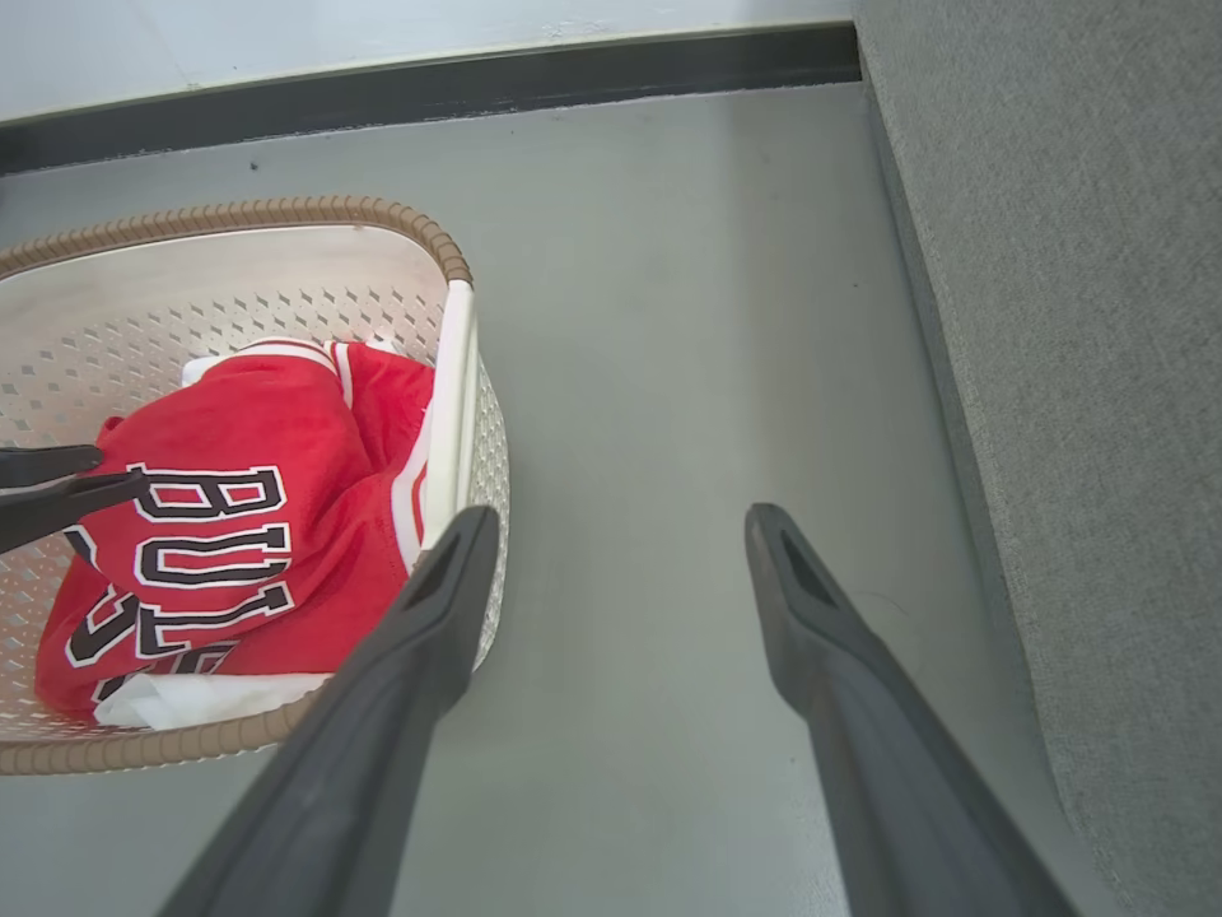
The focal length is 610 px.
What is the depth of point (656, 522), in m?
0.355
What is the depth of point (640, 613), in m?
0.338
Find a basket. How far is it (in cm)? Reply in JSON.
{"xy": [47, 341], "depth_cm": 31.0}
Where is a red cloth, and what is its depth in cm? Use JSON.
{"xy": [239, 571], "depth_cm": 25.1}
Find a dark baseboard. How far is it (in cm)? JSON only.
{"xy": [805, 55], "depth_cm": 45.1}
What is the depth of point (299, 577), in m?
0.265
